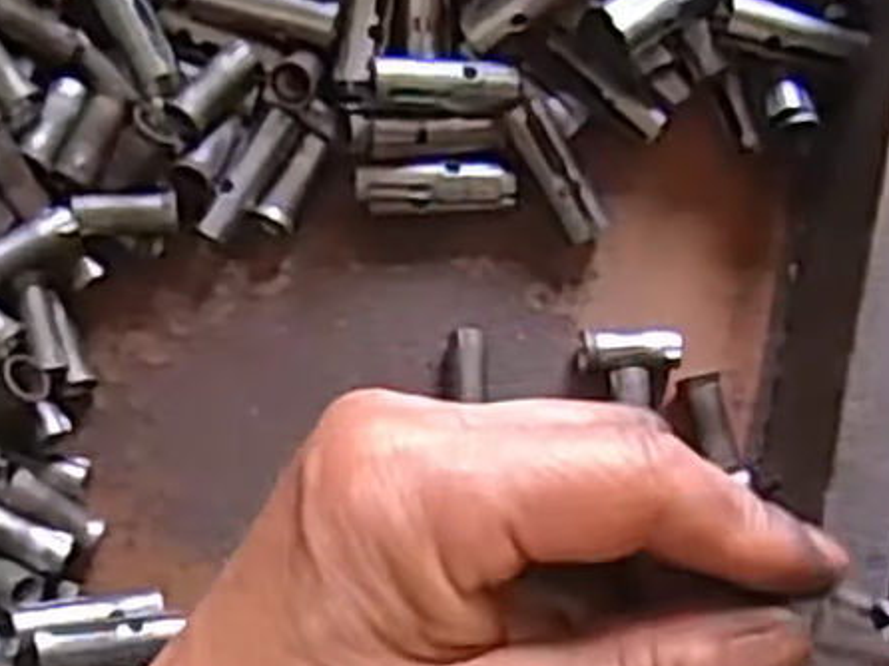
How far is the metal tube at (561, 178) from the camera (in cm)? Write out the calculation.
Edges: (519, 101), (590, 245)
True span ≈ 4.0 cm
Apparent span = √((590 − 519)² + (245 − 101)²) = 161 px
Focal length ≈ 1420 px
Distance from the camera = focal length × true span / apparent span = 1420 × 4.0 / 161 = 35.3 cm
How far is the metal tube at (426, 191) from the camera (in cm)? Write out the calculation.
Edges: (354, 190), (518, 183)
True span ≈ 4.0 cm
Apparent span = √((518 − 354)² + (190 − 183)²) = 164 px
Distance from the camera = focal length × true span / apparent span = 1420 × 4.0 / 164 = 34.6 cm
